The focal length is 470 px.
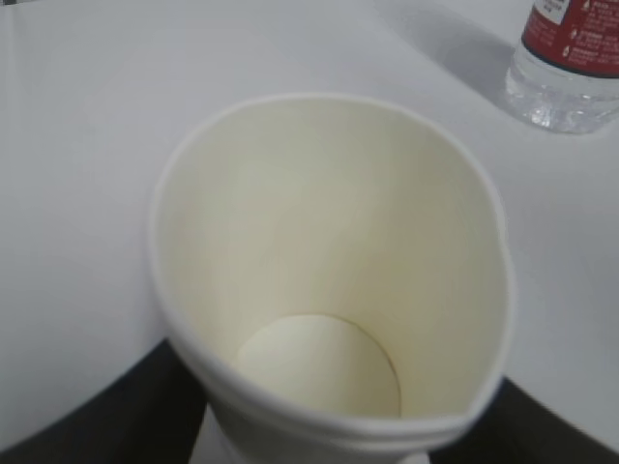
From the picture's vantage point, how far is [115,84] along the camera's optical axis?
0.275m

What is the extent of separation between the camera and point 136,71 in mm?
289

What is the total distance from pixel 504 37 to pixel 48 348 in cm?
35.1

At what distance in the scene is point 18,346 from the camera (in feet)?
0.494

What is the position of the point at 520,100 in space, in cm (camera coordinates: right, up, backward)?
(12.2, 6.7, -27.6)

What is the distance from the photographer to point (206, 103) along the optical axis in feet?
0.867

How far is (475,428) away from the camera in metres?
0.085

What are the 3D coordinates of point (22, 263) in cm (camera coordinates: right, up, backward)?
(-10.5, -1.7, -17.5)

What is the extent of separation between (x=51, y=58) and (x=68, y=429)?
0.286 meters

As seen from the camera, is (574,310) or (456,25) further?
(456,25)

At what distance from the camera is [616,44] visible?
0.244 metres

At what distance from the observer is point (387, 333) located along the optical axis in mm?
152

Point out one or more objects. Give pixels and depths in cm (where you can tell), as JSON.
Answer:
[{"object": "bottle", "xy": [566, 68]}, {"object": "cup", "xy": [329, 280], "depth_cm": 15.4}]

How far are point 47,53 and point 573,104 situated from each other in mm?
311

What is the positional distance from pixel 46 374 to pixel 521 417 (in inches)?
5.20

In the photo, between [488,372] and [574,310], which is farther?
[574,310]

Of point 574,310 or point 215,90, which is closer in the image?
point 574,310

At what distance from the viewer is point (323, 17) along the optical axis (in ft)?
1.202
